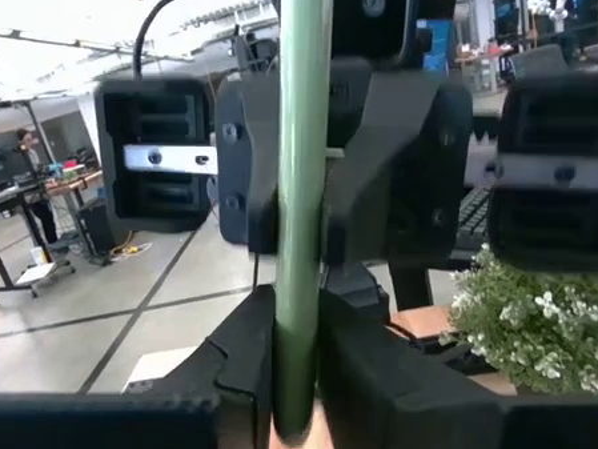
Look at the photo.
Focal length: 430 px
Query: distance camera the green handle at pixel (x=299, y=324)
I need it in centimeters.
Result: 8.4 centimetres.
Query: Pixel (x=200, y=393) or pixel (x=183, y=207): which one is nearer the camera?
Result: Pixel (x=200, y=393).
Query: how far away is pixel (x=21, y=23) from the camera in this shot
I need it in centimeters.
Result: 418.6 centimetres.
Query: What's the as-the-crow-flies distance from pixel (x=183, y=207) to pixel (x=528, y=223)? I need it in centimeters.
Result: 12.9 centimetres.
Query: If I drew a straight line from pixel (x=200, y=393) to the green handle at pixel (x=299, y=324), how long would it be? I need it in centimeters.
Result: 3.1 centimetres.
